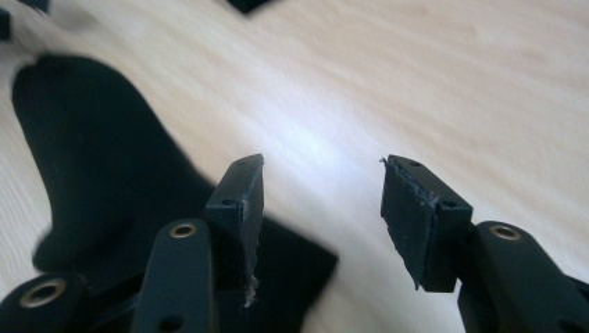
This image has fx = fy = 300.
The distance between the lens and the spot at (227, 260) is 3 in.
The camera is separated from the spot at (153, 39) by 10 in.
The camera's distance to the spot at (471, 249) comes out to 3 in.
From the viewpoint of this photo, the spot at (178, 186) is 7 in away.
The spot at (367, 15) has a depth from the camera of 10 in.
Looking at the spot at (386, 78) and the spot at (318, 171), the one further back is the spot at (386, 78).
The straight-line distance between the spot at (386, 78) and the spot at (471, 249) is 7 in.
